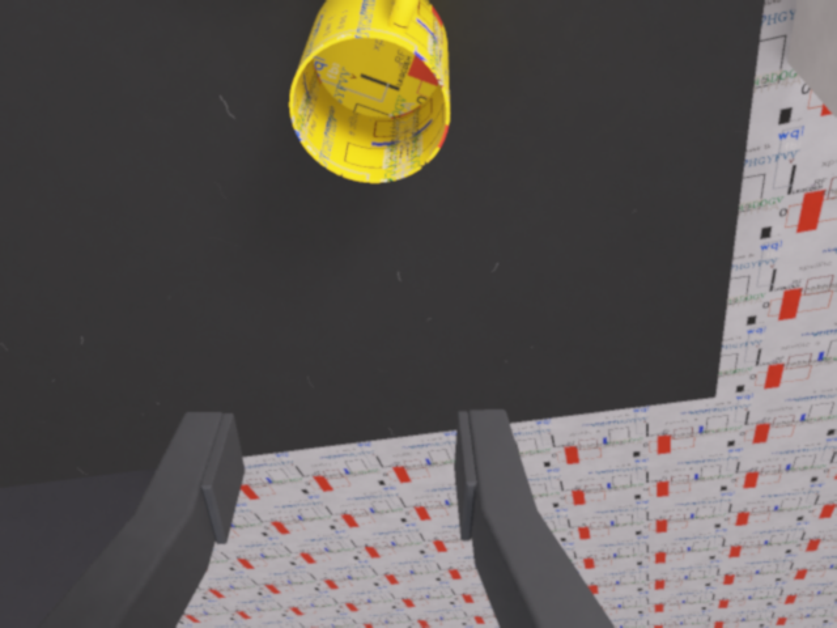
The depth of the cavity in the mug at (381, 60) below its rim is 69 mm.
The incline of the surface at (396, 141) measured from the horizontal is 90 deg.
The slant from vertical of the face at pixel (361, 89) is 90 deg.
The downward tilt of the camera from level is 44 deg.
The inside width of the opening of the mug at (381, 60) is 77 mm.
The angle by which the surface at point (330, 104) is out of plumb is 1 deg.
